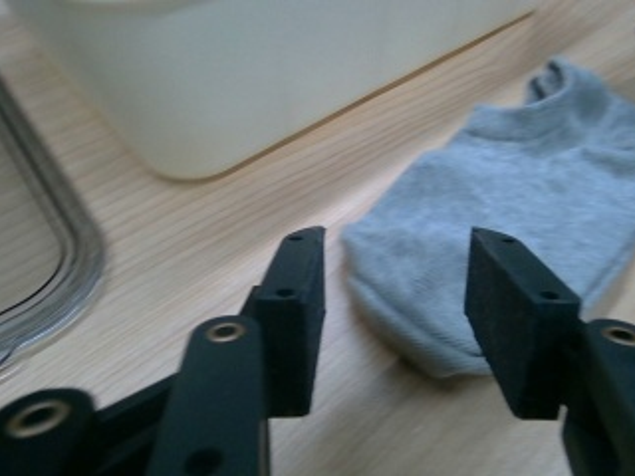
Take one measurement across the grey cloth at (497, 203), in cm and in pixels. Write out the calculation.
Physical size ≈ 8.0 cm
Edges: (444, 147), (592, 303)
Size in pixels = sqrt((592 - 444)^2 + (303 - 147)^2) = 215 px
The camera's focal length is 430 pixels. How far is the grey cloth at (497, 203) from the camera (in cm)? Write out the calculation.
Depth = focal length * physical size / size in pixels = 430 * 8.0 / 215 = 16.0 cm
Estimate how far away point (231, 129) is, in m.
0.17
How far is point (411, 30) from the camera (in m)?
0.21
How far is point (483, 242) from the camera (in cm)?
9.3
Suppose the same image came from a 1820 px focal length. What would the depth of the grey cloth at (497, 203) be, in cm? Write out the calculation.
Depth = focal length * physical size / size in pixels = 1820 * 8.0 / 215 = 67.7 cm
